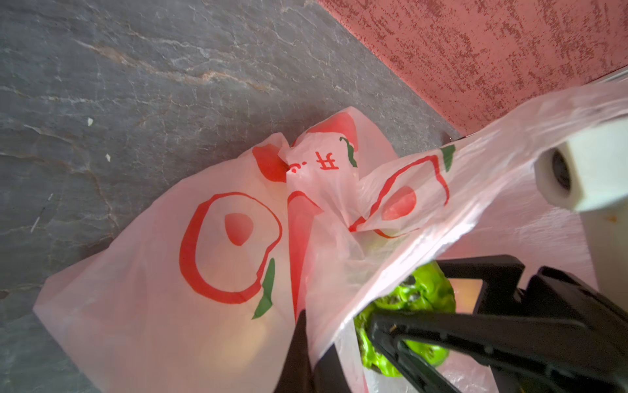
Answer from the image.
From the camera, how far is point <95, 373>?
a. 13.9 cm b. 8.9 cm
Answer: a. 13.9 cm
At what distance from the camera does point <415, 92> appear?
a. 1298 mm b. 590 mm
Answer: b. 590 mm
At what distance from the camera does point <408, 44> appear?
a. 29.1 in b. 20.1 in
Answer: b. 20.1 in
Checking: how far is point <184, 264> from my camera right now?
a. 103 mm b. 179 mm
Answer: b. 179 mm
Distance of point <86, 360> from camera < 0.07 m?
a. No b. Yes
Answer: a. No
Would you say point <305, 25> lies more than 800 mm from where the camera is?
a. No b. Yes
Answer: a. No
